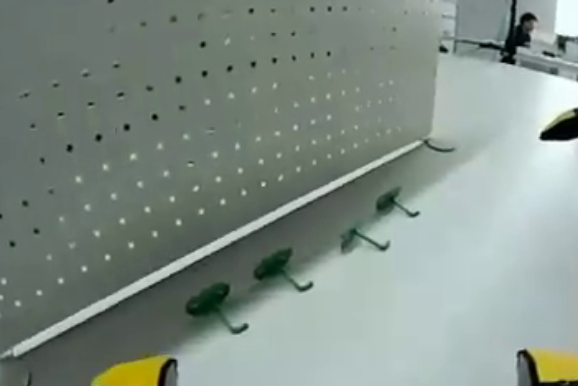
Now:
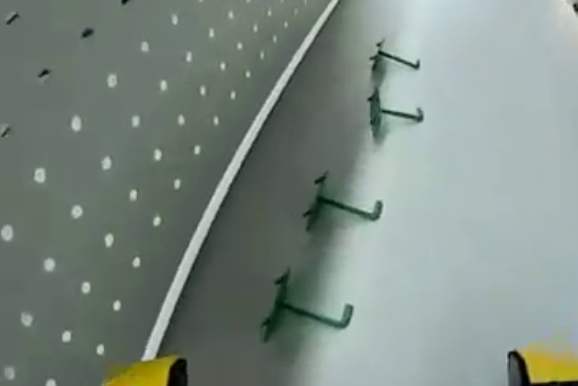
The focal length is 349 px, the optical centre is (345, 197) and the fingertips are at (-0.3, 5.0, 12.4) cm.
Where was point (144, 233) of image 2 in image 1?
[142, 234]
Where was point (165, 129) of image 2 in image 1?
[182, 188]
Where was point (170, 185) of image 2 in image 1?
[173, 220]
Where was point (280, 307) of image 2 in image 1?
[211, 305]
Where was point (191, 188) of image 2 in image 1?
[188, 232]
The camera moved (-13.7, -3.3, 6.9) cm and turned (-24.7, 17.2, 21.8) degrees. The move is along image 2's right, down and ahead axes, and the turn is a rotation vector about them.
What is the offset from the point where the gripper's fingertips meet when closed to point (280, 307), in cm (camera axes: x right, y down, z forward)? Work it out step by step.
Match in image 1: (211, 305)
Lens distortion: large, but it has little effect on this depth
With the camera's turn undone = (211, 305) rotated by (24.7, -17.2, -21.8) degrees = (117, 225)
Parallax in x = 117 − 280 = -163 px
Pixels from centre = 117 − 345 = -228 px
Depth = (focal length × move right − pixels from centre × move ahead) / parallax = (349 × (-13.7) − (-228) × 6.9) / (-163) = (-4781.3 − (-1573.2)) / (-163) = -3208.1 / (-163) = 19.7 cm
Right of the camera ≈ -3.8 cm
Down from the camera ≈ 6.5 cm
From the fingertips = (right, down, depth) − fingertips = (-3.8, 6.5, 19.7) − (-0.3, 5.0, 12.4) = (-3.5, 1.5, 7.3) cm
Between the fingers? no
